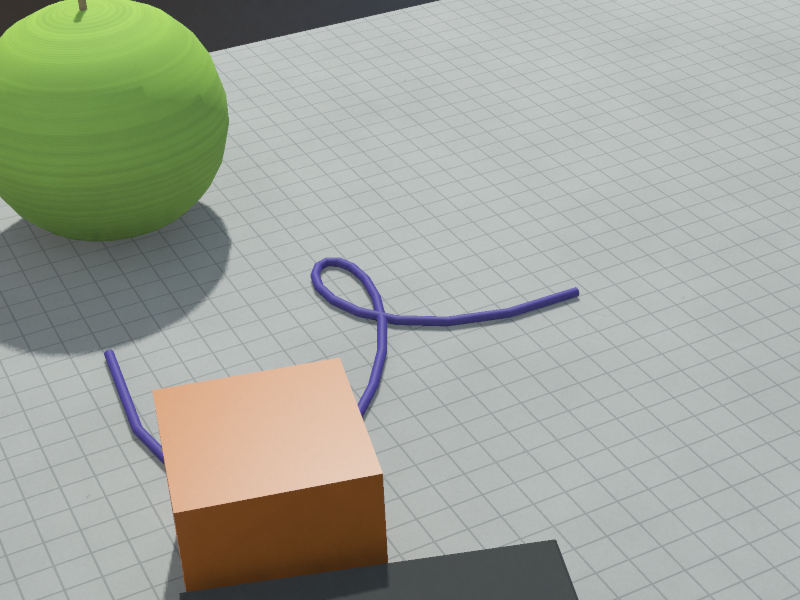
Find the distance between the cube at <271, 476> and the camera.
Estimated at 308 mm.
Estimate depth: the surface at <391, 343>.
Its depth is about 427 mm.
From where this photo was taken, how far away is the surface at <210, 85>?
Somewhere near 461 mm.
Need to know the nearer one: the surface at <229, 478> or the surface at <510, 313>.
The surface at <229, 478> is closer to the camera.
Checking: how far is the surface at <241, 369> from my camera right now?
It's about 419 mm away.
What is the direct line distance between the surface at <241, 369> and the cube at <271, 476>?
Looks like 114 mm.
Of the surface at <456, 61> and the surface at <191, 37>, which one is farther from the camera?
My answer is the surface at <456, 61>.
Now find how far the surface at <510, 313> is from the surface at <210, 85>.
roughly 122 mm
